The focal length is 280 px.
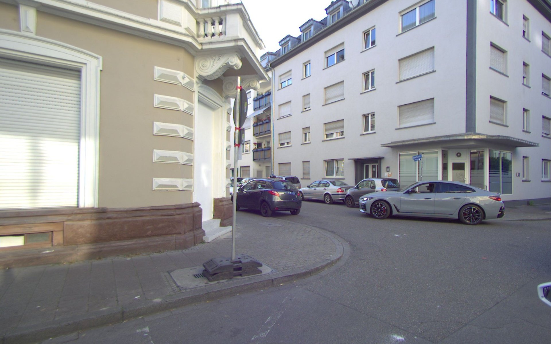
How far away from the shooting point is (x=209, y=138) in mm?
7911

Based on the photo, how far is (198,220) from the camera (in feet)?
24.1

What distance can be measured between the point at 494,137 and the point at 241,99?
15.1m

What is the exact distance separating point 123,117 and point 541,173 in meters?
26.5

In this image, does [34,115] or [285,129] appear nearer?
[34,115]

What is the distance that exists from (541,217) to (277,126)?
20.4m

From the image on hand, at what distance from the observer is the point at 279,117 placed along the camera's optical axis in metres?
27.4

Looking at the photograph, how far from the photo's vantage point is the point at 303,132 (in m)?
25.7

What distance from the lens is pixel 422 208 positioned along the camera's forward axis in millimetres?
10033

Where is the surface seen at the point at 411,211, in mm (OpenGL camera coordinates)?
(4808, -1301, -10161)

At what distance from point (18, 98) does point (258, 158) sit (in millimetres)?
26547

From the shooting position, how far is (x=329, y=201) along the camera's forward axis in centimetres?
1697

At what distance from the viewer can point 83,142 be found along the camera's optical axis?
5.04 m

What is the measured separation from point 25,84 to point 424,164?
1652cm

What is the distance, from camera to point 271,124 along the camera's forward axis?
92.7 feet

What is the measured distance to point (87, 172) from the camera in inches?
200

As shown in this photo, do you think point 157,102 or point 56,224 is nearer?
point 56,224

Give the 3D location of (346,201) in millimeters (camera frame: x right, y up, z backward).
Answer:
(3703, -1395, -15187)

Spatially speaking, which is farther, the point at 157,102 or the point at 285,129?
the point at 285,129

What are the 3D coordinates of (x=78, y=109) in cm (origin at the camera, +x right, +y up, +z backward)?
(-355, 112, -505)

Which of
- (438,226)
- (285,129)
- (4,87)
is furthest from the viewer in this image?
(285,129)

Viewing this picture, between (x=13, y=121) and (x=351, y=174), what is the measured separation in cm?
1794

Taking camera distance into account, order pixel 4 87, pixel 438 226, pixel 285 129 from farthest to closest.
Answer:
pixel 285 129 → pixel 438 226 → pixel 4 87
